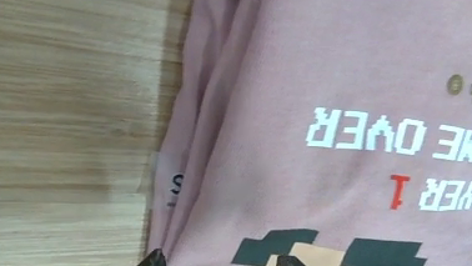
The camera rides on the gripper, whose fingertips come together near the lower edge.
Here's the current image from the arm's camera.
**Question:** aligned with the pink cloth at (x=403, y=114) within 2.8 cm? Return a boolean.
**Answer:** false

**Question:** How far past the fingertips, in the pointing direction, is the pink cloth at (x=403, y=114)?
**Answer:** 52 mm

